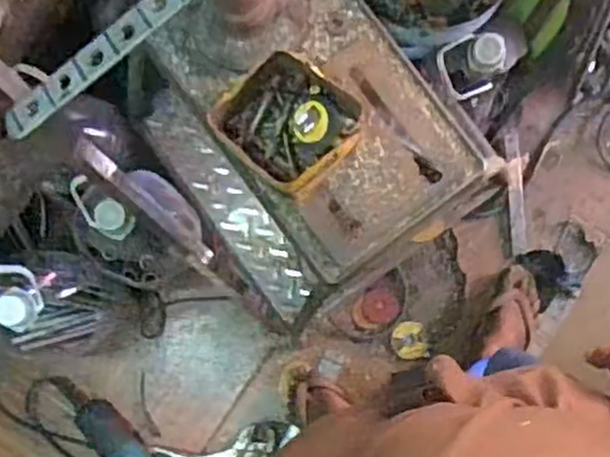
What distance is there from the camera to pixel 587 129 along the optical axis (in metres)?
1.285

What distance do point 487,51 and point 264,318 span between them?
0.570 metres

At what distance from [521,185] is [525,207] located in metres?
0.038

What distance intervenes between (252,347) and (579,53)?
70.5cm

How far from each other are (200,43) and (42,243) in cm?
40.6

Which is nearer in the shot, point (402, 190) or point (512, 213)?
point (402, 190)

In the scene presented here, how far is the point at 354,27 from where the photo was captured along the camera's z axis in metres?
0.863

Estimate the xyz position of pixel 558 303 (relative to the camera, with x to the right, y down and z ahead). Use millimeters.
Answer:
(447, 132, 1272)

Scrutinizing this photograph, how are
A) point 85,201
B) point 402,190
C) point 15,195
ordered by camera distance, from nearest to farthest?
1. point 402,190
2. point 85,201
3. point 15,195

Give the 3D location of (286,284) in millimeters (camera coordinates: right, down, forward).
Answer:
(-25, 82, 1082)

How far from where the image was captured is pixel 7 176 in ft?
3.401

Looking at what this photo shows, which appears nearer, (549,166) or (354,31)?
(354,31)

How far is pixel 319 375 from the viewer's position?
124.9 cm

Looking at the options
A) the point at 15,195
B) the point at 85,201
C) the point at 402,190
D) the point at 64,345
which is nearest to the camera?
the point at 402,190

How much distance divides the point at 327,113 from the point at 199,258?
38.0 cm

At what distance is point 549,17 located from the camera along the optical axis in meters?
1.009

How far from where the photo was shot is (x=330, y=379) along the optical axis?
127.0 centimetres

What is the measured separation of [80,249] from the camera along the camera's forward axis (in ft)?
3.599

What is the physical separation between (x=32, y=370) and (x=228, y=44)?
0.662 metres

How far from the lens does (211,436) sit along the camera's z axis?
128.1 centimetres

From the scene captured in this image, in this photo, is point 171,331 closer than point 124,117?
No

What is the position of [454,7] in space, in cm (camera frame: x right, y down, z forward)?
(19.2, -27.7, 96.6)

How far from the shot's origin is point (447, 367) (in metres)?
0.565
